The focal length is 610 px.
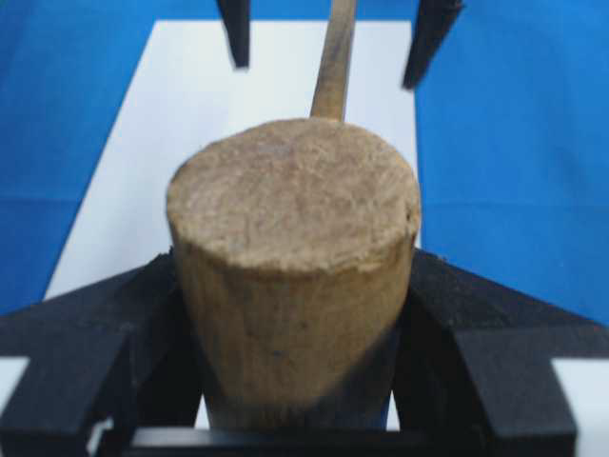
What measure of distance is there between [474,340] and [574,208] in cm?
34.2

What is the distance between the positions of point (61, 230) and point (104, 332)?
0.34 meters

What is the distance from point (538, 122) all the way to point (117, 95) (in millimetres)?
326

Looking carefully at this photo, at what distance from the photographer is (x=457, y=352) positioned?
9.0 centimetres

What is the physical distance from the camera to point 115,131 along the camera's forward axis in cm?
46.0

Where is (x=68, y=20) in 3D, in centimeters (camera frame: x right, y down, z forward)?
(-20.9, -19.0, 55.7)

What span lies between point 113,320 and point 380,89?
1.334 feet

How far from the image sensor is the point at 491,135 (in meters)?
0.44

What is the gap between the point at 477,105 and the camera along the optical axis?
1.504ft

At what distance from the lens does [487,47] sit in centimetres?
50.0

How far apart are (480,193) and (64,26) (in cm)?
39.9

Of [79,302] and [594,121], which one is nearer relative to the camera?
[79,302]

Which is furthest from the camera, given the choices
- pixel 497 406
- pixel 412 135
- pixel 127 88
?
pixel 127 88

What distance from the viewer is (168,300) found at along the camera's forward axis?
0.357ft

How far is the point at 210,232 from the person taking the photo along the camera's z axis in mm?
84

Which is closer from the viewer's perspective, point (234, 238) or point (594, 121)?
point (234, 238)

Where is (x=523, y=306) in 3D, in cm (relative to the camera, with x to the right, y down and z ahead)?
(3.9, 1.4, 10.2)

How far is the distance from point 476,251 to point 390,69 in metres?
0.18

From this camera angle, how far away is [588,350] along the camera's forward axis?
3.43 inches

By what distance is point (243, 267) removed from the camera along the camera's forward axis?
0.08 m

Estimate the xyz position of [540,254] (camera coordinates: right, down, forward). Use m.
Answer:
(0.152, 0.018, 0.374)

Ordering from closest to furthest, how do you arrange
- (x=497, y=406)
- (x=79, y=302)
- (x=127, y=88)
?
(x=497, y=406) → (x=79, y=302) → (x=127, y=88)

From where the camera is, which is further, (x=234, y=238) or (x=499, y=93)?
(x=499, y=93)
